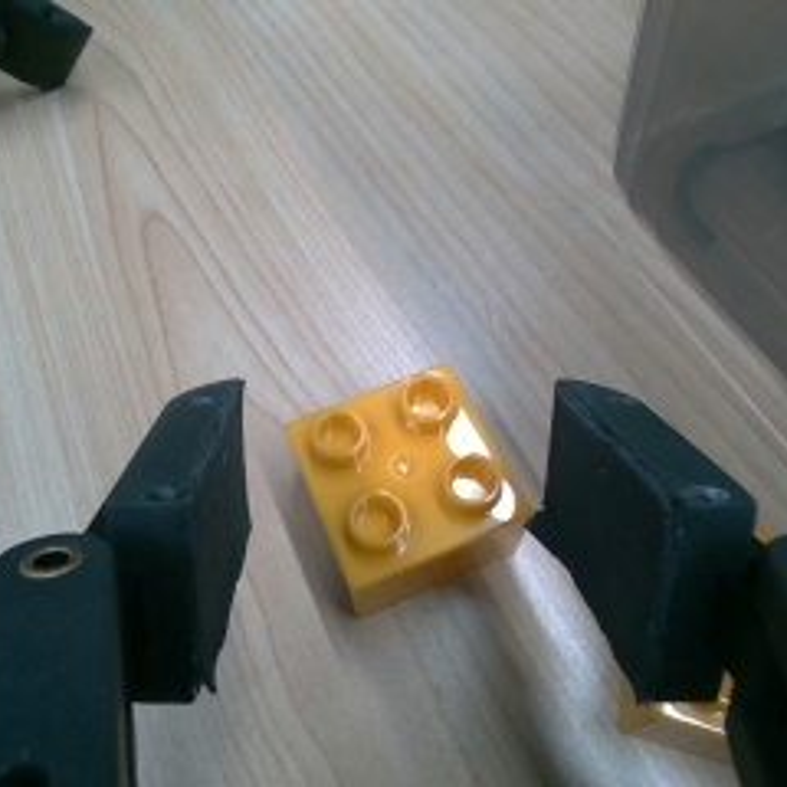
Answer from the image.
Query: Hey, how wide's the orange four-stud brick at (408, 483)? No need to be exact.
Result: 31 mm
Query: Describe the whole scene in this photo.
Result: A yellow-orange toy brick with four round studs sits on a pale wooden surface between two dark gripper fingers. Part of another brick of a similar colour shows at the lower right, behind the gripper. A translucent container stands at the upper right, and a dark object pokes in at the upper left.
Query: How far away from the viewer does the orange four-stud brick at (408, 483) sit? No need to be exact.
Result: 115 mm
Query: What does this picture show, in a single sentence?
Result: It shows a robot gripper's two dark fingers on either side of a yellow-orange toy brick on a wooden surface.
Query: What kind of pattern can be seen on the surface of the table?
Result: The table has a light wood-grain pattern of streaks and curved lines.
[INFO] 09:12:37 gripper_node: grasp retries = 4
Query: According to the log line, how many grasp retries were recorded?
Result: 4 retries
